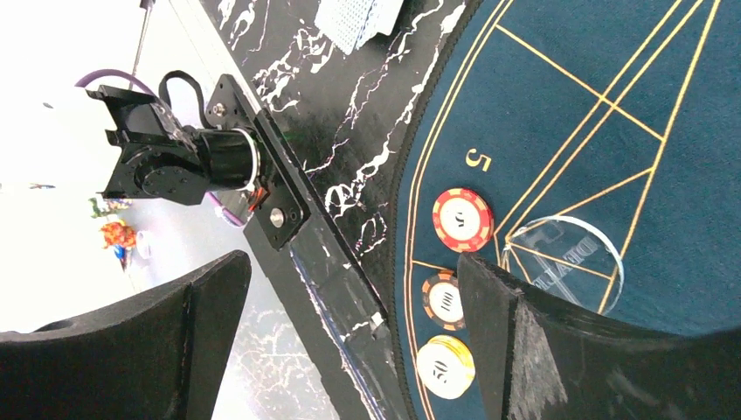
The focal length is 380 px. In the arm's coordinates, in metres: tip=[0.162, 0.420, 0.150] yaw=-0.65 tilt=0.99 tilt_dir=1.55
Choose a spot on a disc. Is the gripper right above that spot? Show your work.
Disc: pixel (461, 212)
Going straight down, the gripper lands at: (480, 224)
Error right in the image ≈ -0.013 m
Error up in the image ≈ 0.007 m
Image right, in the arm's axes = (cos(yaw), sin(yaw)) = (cos(-0.65), sin(-0.65)) = (0.796, -0.605)
Image up, in the arm's axes = (-sin(yaw), cos(yaw)) = (0.605, 0.796)
Move = error right × image right + error up × image up = -0.013 × (0.796, -0.605) + 0.007 × (0.605, 0.796) = (-0.006, 0.013) m
Target = tip + move = (0.162, 0.420) + (-0.006, 0.013) = (0.156, 0.433) m
Length of the move = √((-0.006)² + 0.013²) = 0.014 m
Lined up (within 0.02 m)? 0.014 < 0.02, so yes
